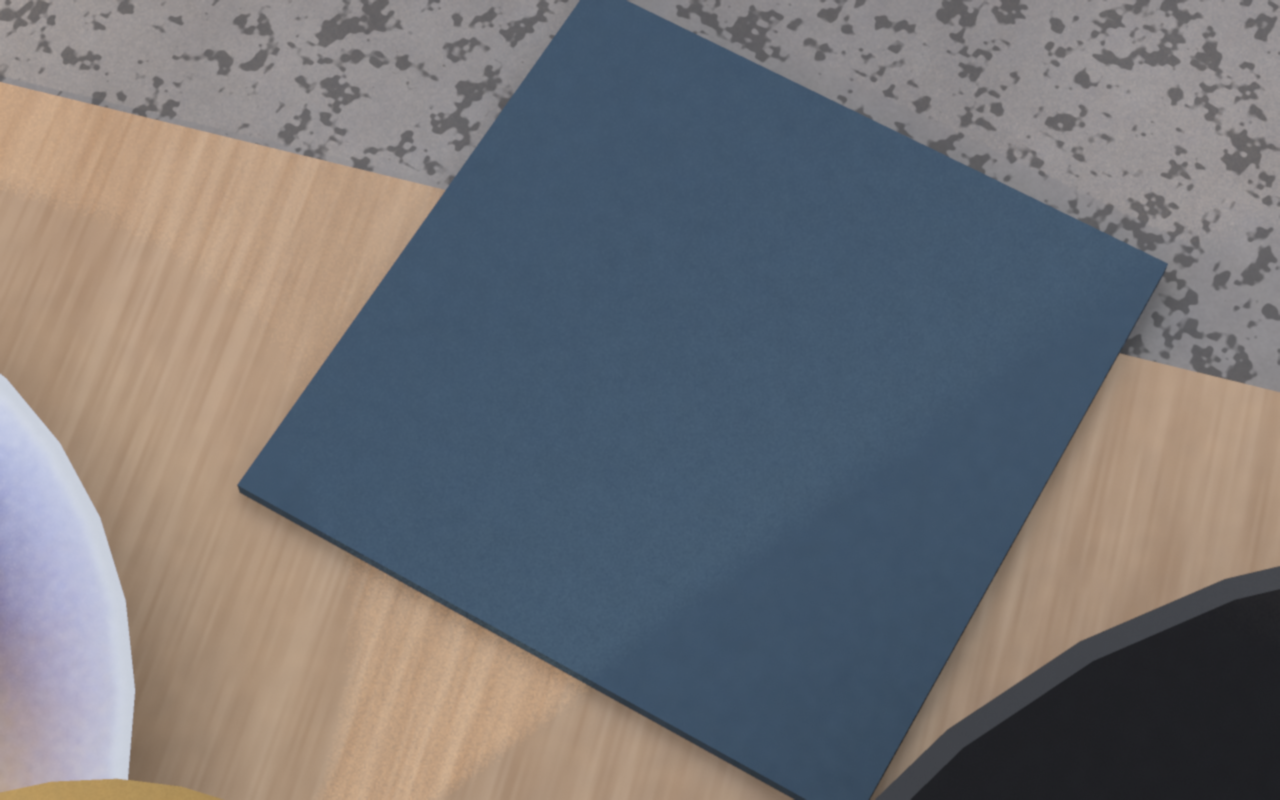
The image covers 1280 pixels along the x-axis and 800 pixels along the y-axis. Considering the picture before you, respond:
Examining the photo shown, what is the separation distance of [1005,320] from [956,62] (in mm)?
49

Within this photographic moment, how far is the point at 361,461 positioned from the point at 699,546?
52mm

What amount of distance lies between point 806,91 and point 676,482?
0.07m

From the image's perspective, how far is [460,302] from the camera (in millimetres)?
397

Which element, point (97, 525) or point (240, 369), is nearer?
point (97, 525)

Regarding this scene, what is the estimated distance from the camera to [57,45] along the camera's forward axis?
42.1 centimetres

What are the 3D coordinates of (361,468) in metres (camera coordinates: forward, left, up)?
(0.385, 0.041, -0.010)

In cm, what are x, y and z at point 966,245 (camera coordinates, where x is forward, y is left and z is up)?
(40.2, -5.0, 2.4)

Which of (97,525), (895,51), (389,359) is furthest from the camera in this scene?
(895,51)

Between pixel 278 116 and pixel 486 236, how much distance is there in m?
0.04

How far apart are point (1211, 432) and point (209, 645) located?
0.15 m

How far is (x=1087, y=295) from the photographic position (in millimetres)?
398

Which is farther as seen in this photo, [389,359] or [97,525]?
[389,359]

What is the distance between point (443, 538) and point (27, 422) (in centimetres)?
6.1

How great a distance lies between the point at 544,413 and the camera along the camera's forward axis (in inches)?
15.30

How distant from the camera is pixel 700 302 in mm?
397

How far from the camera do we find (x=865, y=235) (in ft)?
1.32

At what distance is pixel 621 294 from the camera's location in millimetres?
398

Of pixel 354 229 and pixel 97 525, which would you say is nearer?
pixel 97 525

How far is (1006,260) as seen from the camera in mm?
400

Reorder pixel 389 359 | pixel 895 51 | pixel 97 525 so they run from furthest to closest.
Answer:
pixel 895 51 > pixel 389 359 > pixel 97 525

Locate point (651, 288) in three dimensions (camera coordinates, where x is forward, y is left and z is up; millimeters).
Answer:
(398, -2, 17)

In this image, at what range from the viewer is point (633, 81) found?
41.4cm
